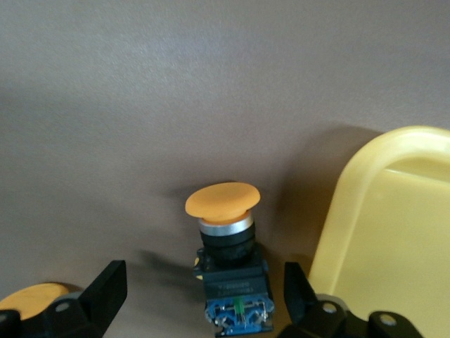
(1) If the gripper's fingertips can travel only 0.25 m, is the yellow tray located at (382, 258) within reach? Answer yes or no.
Solution: yes
(2) To bring the yellow tray located at (382, 258) over to the yellow-capped button located at (222, 203), does the robot need to move it down or up in the image?
Solution: up
(3) From the viewpoint of the camera, is the yellow tray located at (382, 258) to the right or left of the yellow-capped button located at (222, 203)?
Solution: right
